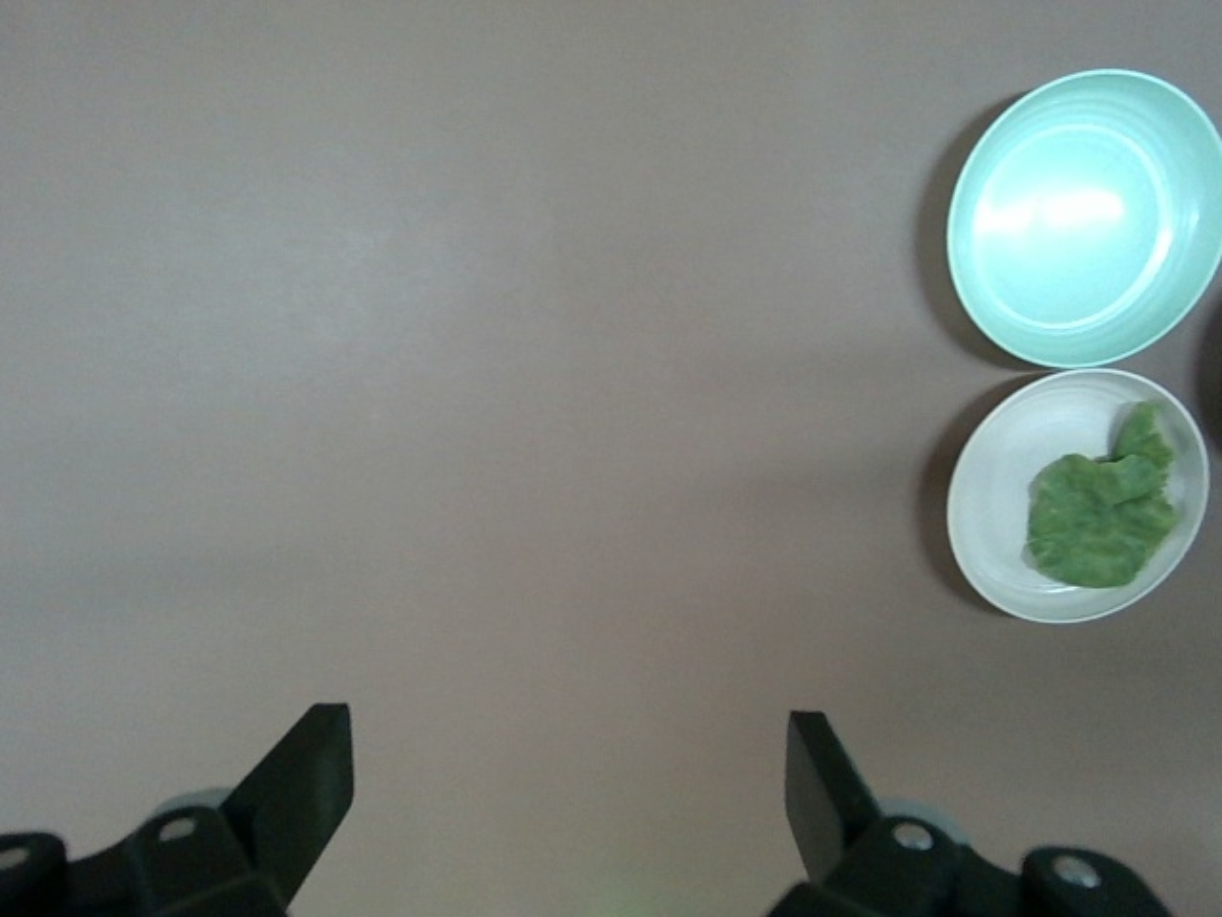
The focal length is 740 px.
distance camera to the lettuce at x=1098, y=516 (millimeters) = 567
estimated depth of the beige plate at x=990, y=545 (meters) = 0.577
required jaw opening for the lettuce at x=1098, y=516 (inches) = 4.7
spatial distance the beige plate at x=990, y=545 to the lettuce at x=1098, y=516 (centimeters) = 8.3
